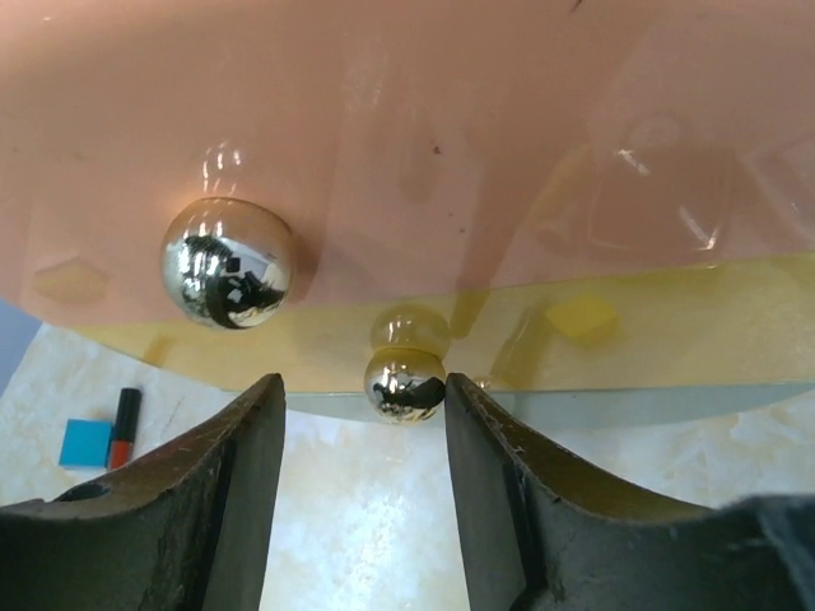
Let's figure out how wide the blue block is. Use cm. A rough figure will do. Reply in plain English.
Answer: For the blue block, the width is 3 cm.
